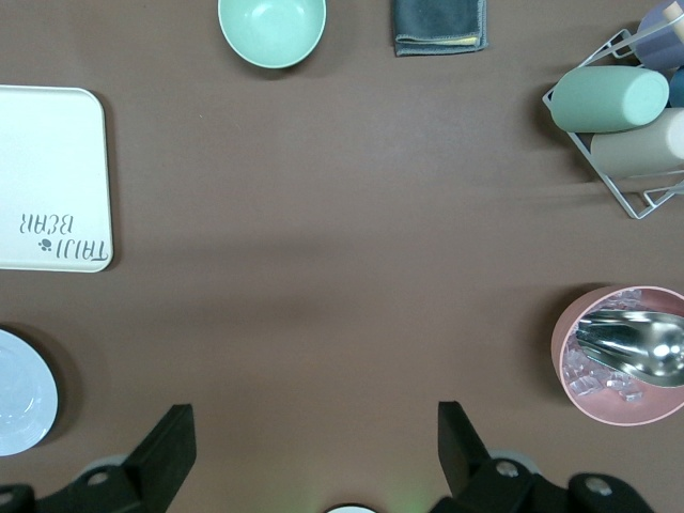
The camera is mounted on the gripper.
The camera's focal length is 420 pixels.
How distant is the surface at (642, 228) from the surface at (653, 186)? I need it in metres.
roughly 0.061 m
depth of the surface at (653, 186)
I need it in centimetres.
The camera is 58.5 cm from the surface at (653, 186).
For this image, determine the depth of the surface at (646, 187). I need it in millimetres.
The surface at (646, 187) sits about 586 mm away.
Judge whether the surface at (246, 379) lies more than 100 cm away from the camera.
No
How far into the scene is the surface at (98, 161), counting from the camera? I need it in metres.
That's 0.599 m.
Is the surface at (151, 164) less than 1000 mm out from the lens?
Yes
